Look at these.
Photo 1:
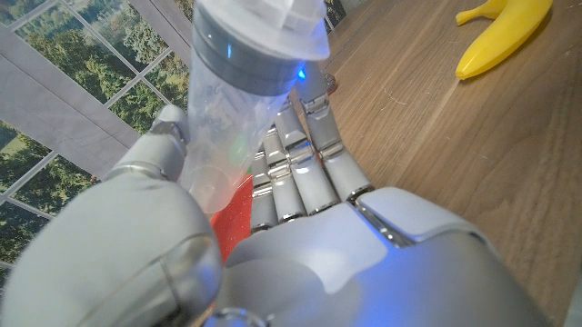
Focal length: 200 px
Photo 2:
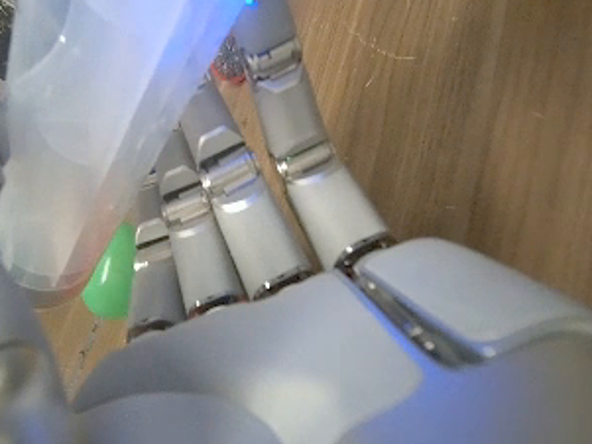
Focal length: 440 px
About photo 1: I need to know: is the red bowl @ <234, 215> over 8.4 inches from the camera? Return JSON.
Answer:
{"answer": true}
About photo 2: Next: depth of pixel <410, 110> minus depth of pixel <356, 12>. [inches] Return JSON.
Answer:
{"answer_in": -3.2}
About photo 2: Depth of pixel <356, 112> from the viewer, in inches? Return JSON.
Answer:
{"answer_in": 11.6}
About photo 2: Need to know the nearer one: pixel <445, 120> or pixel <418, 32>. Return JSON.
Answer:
{"answer": "pixel <445, 120>"}
